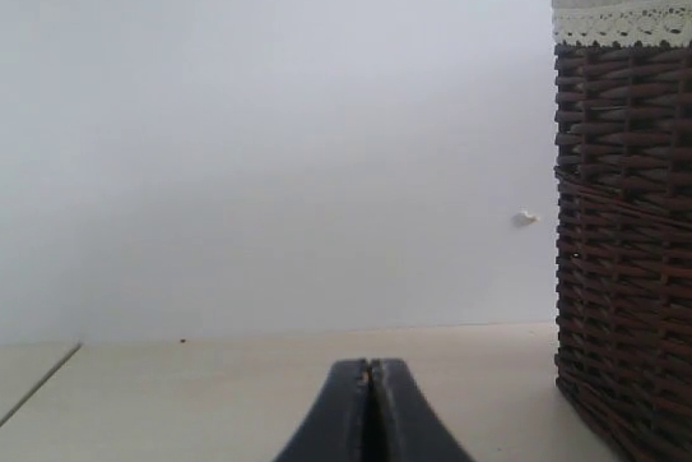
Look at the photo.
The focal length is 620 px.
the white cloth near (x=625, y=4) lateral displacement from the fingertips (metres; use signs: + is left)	-0.157
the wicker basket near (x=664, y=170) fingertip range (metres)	0.312
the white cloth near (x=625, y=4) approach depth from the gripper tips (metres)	0.307
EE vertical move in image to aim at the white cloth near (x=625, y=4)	up
